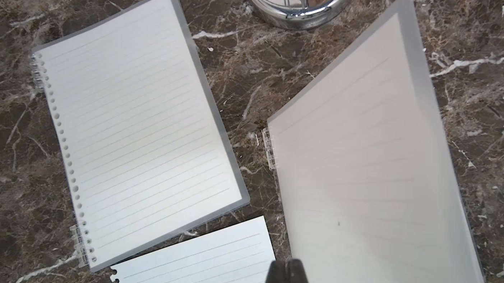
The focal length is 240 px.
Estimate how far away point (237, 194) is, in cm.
25.9
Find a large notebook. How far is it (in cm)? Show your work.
Position in the image: (154, 178)
Opposite edges: (92, 25), (168, 237)
Span in pixels = √((168 − 92)² + (237 − 25)²) = 225 px
Physical span ≈ 26.0 cm
Distance = focal length × physical span ÷ span in pixels = 240 × 26.0 ÷ 225 = 27.7 cm
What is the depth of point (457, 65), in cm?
26.9
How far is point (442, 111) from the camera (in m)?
0.263
